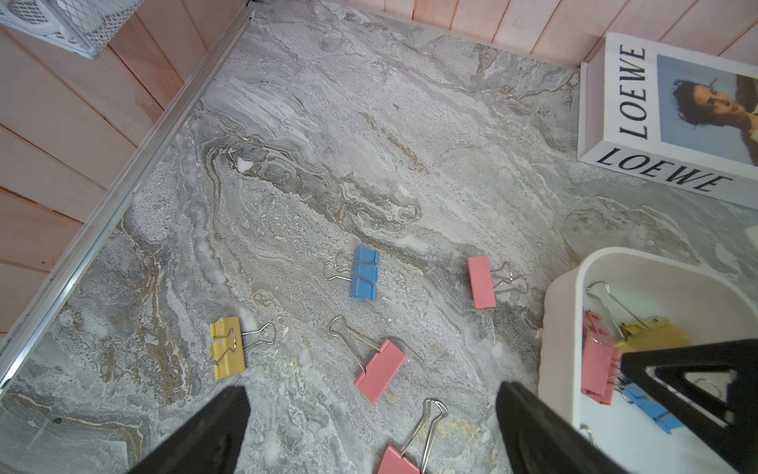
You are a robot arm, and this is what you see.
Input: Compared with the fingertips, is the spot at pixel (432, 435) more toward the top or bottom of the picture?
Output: Bottom
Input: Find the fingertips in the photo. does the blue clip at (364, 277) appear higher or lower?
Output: Higher
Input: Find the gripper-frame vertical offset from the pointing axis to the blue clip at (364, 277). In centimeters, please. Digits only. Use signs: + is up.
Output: -6.7
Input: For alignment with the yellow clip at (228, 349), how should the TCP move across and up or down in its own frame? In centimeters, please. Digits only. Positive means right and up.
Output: (-13.4, -10.7)
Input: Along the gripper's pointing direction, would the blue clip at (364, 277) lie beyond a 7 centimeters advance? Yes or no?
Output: Yes
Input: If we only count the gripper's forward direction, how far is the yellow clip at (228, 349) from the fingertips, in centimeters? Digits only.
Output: 11.7
